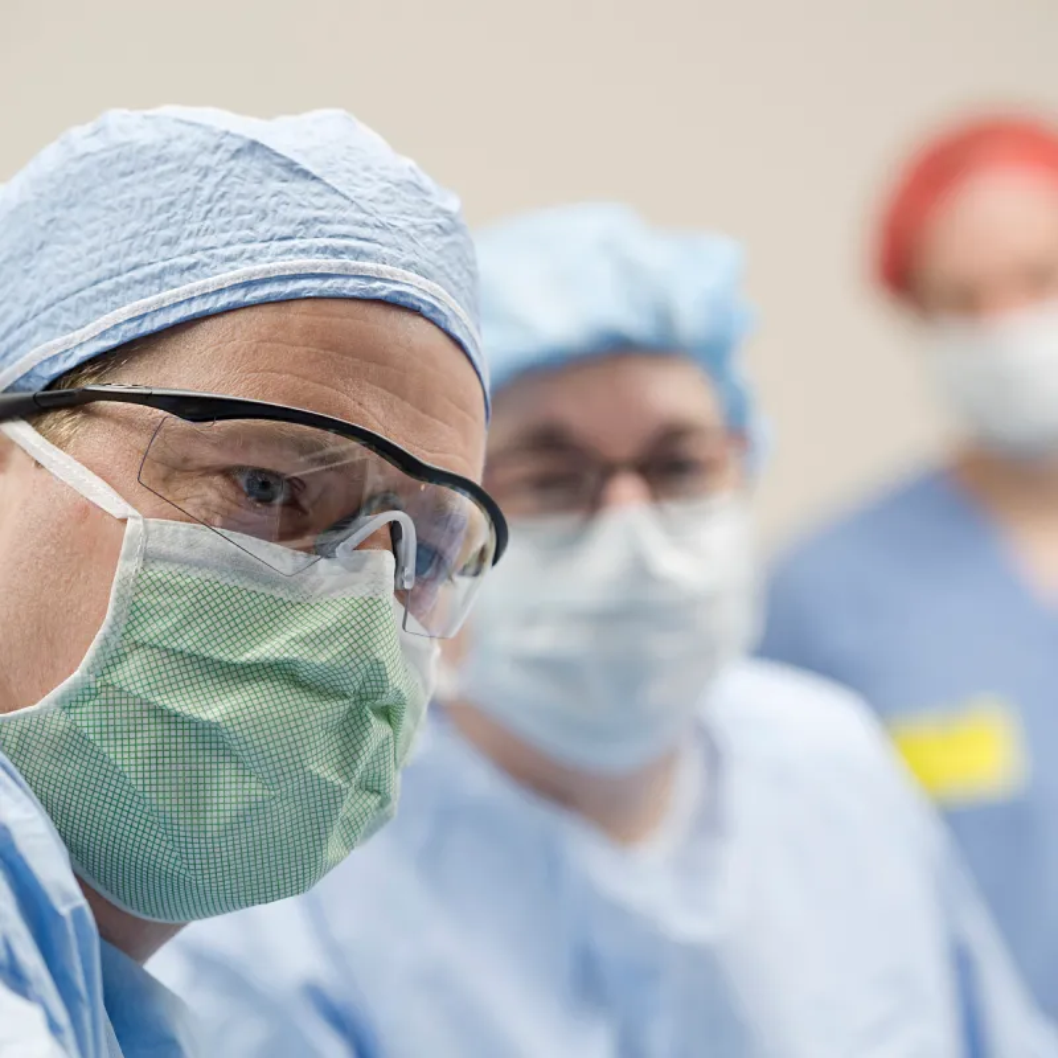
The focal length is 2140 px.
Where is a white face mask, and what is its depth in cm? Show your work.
Pixel: (612, 628)
Edges: (486, 710), (750, 536)
Size in the image = sqrt((750 - 486)^2 + (710 - 536)^2) = 316 px
True size: about 14.4 cm
Distance = focal length * true size / size in the image = 2140 * 14.4 / 316 = 97.5 cm
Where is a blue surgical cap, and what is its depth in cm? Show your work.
Pixel: (612, 295)
Edges: (480, 269), (747, 322)
Size in the image = sqrt((747 - 480)^2 + (322 - 269)^2) = 272 px
True size: about 12.8 cm
Distance = focal length * true size / size in the image = 2140 * 12.8 / 272 = 100.7 cm
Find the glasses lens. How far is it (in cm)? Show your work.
Pixel: (320, 505)
Edges: (151, 442), (489, 566)
Size in the image = sqrt((489 - 151)^2 + (566 - 442)^2) = 360 px
True size: about 11.4 cm
Distance = focal length * true size / size in the image = 2140 * 11.4 / 360 = 67.8 cm
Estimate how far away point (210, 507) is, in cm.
67.0
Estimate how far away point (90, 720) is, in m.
0.652
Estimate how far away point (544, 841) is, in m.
0.973
